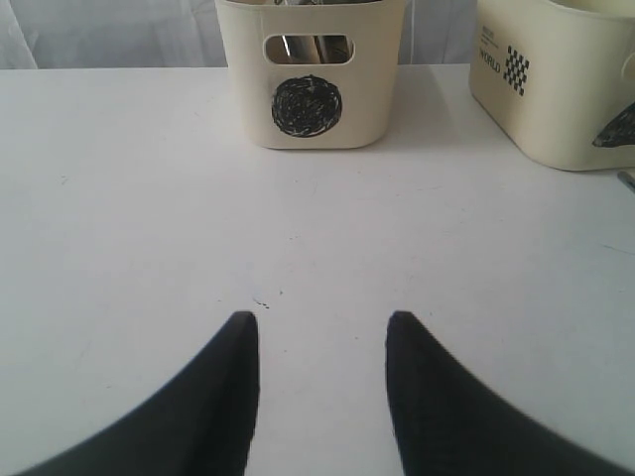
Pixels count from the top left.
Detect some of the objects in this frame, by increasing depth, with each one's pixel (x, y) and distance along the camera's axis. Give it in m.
beige plastic bin: [558, 76], 0.409 m
beige plastic bin: [348, 105], 0.460 m

